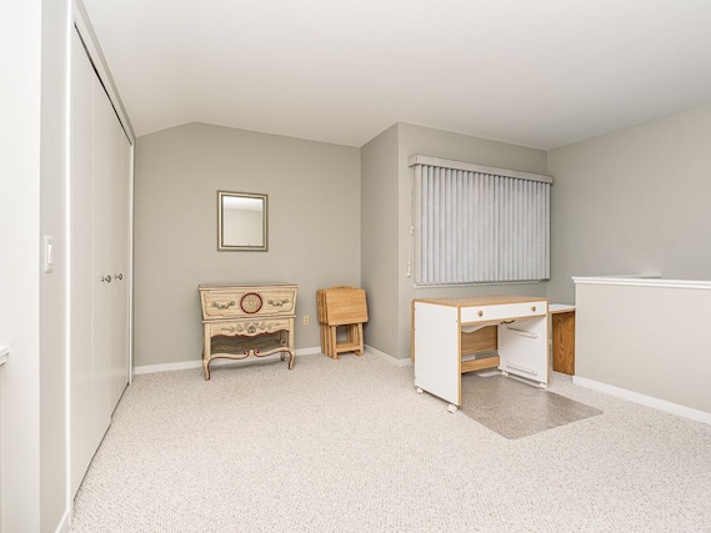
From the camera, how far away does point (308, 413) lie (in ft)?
8.29

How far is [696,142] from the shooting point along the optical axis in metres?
3.22

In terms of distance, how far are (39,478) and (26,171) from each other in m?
0.99

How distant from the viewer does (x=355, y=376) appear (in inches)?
132

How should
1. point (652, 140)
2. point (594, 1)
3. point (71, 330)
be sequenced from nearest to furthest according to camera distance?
point (71, 330) < point (594, 1) < point (652, 140)

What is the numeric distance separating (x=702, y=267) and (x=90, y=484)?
15.4ft

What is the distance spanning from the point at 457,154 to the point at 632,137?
1.74 meters

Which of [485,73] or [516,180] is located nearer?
[485,73]

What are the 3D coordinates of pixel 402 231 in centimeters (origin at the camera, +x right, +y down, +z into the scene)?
(48, -35, 367)

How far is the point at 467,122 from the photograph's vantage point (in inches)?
145

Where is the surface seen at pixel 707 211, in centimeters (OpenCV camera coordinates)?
(312, -49, 317)

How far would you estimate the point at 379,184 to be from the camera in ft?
13.1

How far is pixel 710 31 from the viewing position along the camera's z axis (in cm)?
219

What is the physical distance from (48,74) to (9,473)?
1.31 metres

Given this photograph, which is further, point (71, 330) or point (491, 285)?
point (491, 285)

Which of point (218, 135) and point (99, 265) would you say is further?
point (218, 135)

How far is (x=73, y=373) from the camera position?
1.53m

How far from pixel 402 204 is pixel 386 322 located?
1239mm

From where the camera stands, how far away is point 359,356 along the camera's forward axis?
4.00 meters

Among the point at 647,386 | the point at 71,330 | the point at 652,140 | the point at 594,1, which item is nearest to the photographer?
the point at 71,330

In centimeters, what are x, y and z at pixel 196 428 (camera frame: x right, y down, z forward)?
(-99, 101, 231)

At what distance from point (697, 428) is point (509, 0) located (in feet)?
9.08

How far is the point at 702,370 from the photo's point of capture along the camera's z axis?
233cm
